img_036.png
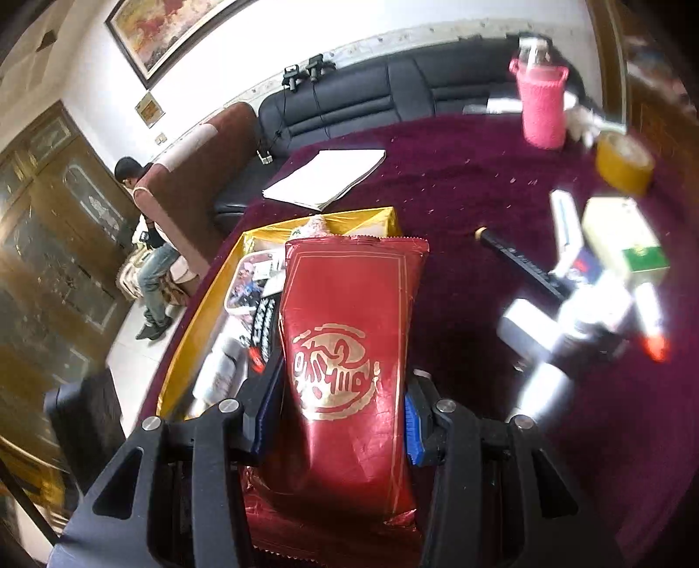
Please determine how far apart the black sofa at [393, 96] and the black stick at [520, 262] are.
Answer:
1209 mm.
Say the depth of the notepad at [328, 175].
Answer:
448 mm.
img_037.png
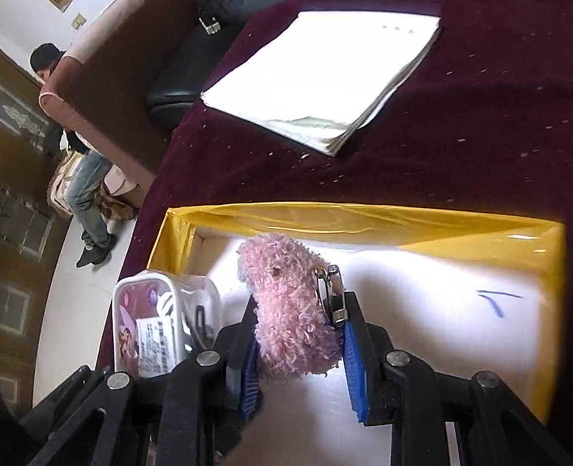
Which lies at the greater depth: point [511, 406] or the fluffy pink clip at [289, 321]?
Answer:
The fluffy pink clip at [289, 321].
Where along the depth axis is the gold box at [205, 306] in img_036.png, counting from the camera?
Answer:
310 mm.
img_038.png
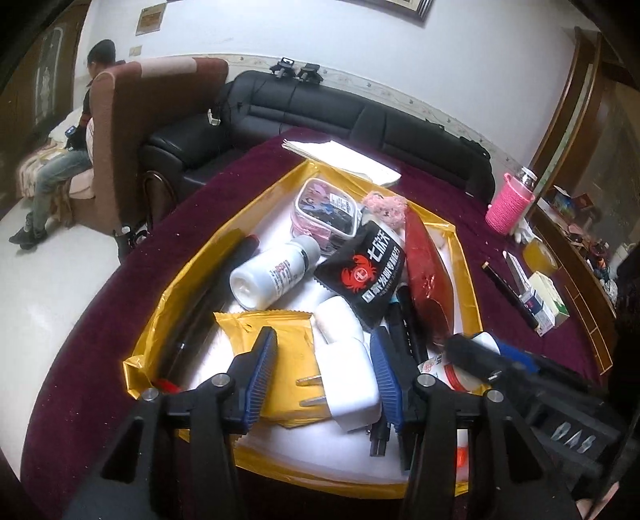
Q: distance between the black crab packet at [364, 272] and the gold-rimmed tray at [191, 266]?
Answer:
117 mm.
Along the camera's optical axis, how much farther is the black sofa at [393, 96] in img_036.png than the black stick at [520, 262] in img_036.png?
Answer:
824 mm.
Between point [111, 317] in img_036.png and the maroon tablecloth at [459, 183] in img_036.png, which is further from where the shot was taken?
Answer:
Point [111, 317] in img_036.png.
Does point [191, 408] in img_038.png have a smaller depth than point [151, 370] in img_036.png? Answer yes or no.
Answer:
Yes.
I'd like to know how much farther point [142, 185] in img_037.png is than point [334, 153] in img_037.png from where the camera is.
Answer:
1068 mm.
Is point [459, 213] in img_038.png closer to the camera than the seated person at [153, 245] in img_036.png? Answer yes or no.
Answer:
Yes.
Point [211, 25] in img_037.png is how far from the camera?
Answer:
1040 mm.
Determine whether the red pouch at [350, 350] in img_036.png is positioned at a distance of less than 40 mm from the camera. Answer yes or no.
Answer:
No.
